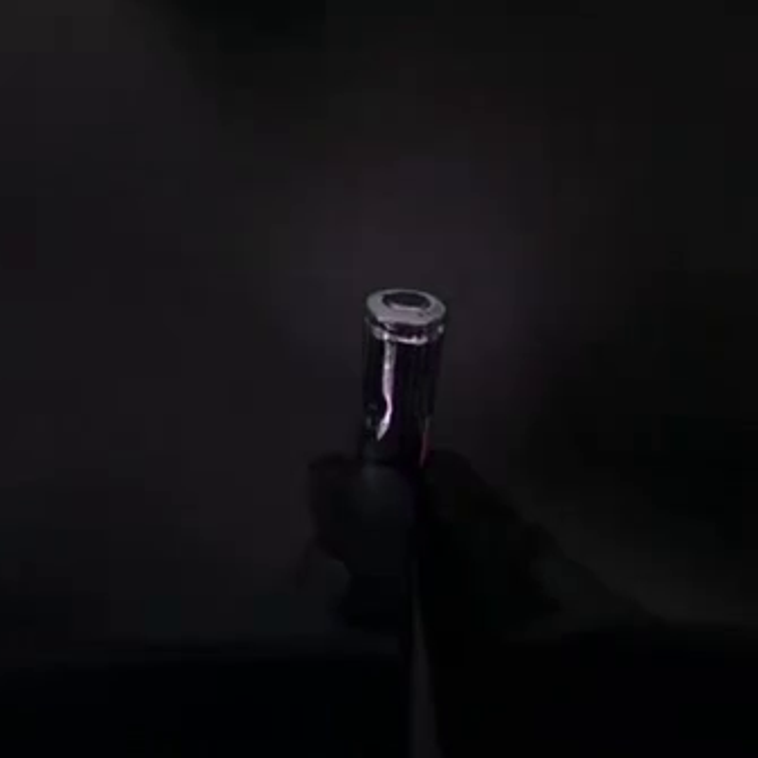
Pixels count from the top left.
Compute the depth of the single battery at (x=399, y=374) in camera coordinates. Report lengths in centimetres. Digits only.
9.3
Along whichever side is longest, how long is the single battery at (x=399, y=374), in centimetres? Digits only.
2.3
